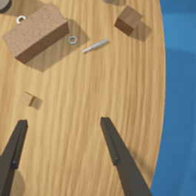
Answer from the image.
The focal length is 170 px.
Prompt: How much distance lies between the nut at pixel [71, 38] and the cube at pixel [128, 20], point to point?
A) 0.053m
B) 0.098m
Response: B

Prompt: How much distance lies between the block at pixel [27, 99] and the box at pixel [36, 33], point to point?
A) 0.099m
B) 0.015m
C) 0.052m
D) 0.028m
Response: A

Prompt: How much distance lies between point [133, 63] and point [63, 174], point to point?
A) 0.307m
B) 0.216m
Response: B

